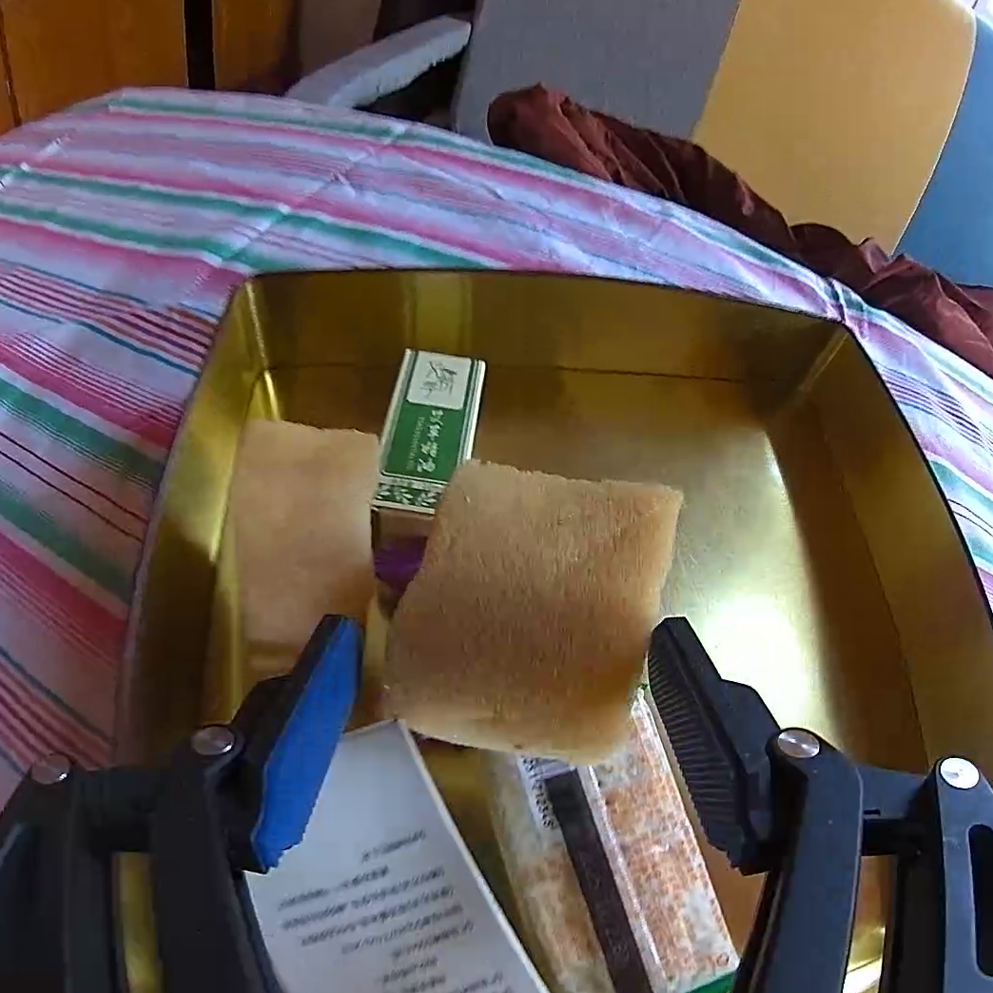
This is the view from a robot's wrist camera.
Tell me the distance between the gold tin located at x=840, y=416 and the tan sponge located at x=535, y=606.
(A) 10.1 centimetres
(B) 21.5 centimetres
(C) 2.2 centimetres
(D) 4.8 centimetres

B

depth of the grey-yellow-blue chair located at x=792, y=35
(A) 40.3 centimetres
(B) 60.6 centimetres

B

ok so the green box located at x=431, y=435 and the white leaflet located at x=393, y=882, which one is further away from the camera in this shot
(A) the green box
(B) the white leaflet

A

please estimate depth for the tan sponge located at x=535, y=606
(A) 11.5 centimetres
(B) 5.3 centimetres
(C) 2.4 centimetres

A

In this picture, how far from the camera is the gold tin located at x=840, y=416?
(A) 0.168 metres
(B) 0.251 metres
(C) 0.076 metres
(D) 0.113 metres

B

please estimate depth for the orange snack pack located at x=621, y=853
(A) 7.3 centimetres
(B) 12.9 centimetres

B

